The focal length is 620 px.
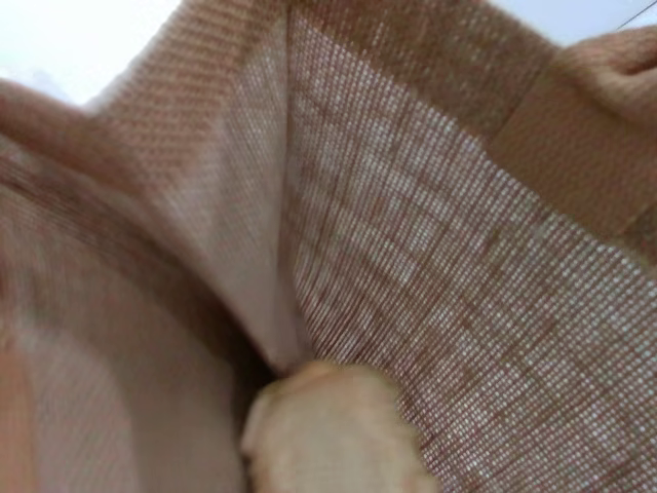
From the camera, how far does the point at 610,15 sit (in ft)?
2.013

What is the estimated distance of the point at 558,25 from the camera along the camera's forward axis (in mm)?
618

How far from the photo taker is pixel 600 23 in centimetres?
61.8
